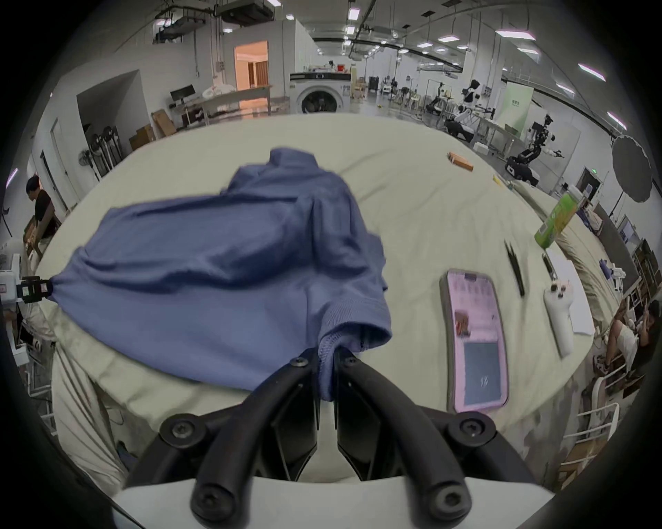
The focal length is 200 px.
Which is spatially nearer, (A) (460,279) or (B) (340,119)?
(A) (460,279)

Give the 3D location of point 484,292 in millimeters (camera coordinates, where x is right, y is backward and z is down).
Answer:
(189, -193, 34)

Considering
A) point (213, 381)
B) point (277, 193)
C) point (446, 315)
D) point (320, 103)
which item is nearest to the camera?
point (213, 381)

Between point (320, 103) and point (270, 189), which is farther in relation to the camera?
point (320, 103)

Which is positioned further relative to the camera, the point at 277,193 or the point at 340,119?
the point at 340,119

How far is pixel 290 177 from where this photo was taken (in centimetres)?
30.4

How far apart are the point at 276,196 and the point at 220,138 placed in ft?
1.86

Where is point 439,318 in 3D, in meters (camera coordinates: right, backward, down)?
(0.117, -0.187, 0.058)

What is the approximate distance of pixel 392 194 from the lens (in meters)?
0.32

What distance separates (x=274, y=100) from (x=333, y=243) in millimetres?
7145

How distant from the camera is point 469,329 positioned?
0.17 meters

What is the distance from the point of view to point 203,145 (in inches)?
20.60

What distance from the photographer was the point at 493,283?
0.20 metres

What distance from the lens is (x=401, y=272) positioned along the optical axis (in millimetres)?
223

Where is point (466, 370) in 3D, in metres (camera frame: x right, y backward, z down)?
(0.130, -0.142, 0.102)

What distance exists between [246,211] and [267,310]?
0.18 metres

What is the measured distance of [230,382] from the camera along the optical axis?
5.03 inches

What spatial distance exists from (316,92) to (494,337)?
219.8 cm

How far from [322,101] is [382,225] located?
2.23 m

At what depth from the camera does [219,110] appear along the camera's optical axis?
4193mm

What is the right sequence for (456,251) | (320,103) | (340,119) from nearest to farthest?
1. (456,251)
2. (340,119)
3. (320,103)

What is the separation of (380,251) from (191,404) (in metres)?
0.27

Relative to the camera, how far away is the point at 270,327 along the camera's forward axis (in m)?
0.14
